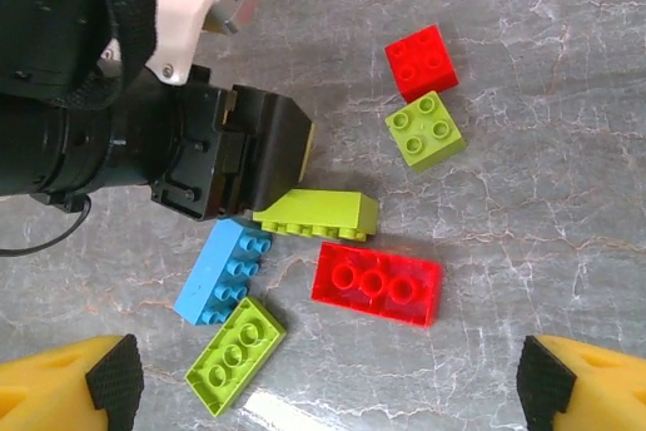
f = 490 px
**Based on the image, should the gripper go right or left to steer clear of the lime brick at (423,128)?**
left

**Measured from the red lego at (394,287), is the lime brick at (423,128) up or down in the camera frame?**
up

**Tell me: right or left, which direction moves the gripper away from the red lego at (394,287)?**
left

